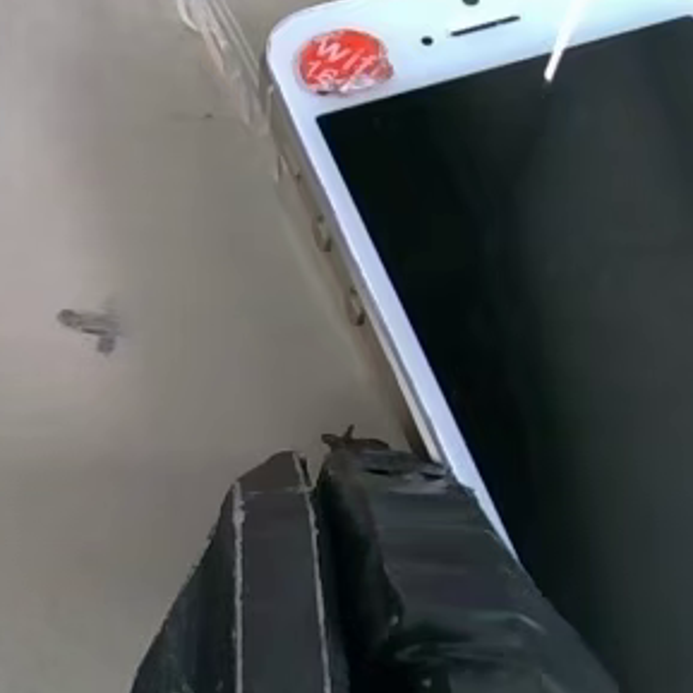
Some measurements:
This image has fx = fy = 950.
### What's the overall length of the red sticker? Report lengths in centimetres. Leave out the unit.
1.1

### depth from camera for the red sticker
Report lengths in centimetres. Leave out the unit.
11.4

